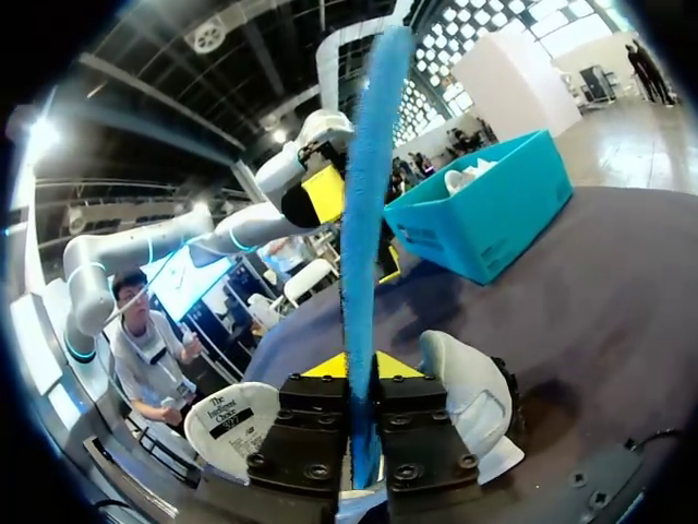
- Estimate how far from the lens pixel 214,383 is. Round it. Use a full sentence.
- From where the picture was taken, pixel 214,383 is about 7 ft away.
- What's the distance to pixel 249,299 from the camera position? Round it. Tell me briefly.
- In camera coordinates, pixel 249,299 has a depth of 12 ft.
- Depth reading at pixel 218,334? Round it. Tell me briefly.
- Judging by eye, pixel 218,334 is 8 ft from the camera.
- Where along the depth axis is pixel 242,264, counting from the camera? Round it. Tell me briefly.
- The z-distance from the camera to pixel 242,264 is 15 ft.
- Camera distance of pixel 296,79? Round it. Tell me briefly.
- Pixel 296,79 sits 14 ft from the camera.
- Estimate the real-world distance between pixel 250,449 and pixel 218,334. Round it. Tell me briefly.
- Straight-line distance, pixel 250,449 to pixel 218,334: 10 ft.
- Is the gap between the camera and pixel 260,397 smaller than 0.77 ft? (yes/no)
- Yes.
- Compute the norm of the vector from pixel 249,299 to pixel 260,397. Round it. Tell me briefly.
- Straight-line distance, pixel 249,299 to pixel 260,397: 13 ft.
